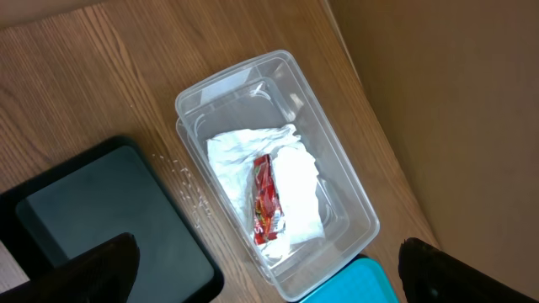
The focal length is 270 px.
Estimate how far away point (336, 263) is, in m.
0.412
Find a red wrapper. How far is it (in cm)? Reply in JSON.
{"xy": [268, 210], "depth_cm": 41.4}
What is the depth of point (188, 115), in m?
0.437
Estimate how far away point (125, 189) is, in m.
0.401
